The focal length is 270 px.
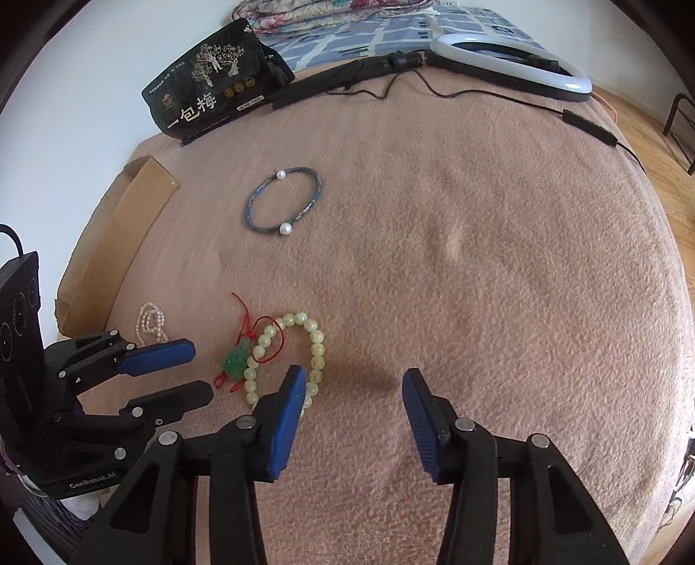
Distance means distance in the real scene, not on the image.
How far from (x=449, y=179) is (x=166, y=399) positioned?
0.227 m

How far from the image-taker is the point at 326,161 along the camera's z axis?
8.16 inches

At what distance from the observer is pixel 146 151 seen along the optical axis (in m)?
0.432

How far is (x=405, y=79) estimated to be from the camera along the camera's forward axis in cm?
23.8

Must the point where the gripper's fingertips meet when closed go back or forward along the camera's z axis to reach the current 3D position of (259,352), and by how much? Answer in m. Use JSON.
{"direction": "forward", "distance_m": 0.027}

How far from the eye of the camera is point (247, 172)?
0.775 ft

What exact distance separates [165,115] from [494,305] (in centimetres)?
52.4

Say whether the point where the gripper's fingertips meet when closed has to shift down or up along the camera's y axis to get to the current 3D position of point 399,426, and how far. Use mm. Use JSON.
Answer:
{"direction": "down", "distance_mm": 26}

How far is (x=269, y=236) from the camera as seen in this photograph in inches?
7.53

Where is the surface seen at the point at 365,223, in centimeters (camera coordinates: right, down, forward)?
(1.0, -5.1, 17.0)

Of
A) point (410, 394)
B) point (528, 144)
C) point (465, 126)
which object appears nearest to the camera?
point (410, 394)

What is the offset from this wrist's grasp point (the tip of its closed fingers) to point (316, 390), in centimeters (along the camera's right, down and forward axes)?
(-1.9, 1.2, 1.0)

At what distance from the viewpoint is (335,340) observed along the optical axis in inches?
5.82

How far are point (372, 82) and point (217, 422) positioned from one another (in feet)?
1.276

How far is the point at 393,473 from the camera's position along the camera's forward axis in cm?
11.4

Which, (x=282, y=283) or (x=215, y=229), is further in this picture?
(x=215, y=229)

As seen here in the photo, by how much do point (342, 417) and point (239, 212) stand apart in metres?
0.189

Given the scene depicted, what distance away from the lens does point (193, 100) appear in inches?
10.84

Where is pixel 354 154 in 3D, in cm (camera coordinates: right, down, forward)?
(0.4, -12.3, 20.1)

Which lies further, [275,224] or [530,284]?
[275,224]

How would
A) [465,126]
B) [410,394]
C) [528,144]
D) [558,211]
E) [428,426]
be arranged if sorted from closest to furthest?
[428,426], [410,394], [558,211], [528,144], [465,126]

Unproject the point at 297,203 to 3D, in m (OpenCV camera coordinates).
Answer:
(-0.041, -0.077, 0.196)

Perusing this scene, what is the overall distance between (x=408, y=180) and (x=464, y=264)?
0.078 m

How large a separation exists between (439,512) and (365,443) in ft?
0.186

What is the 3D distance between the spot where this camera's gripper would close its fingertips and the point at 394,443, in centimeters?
4.2

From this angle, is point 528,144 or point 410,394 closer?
point 410,394

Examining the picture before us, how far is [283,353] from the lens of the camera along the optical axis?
0.505 feet
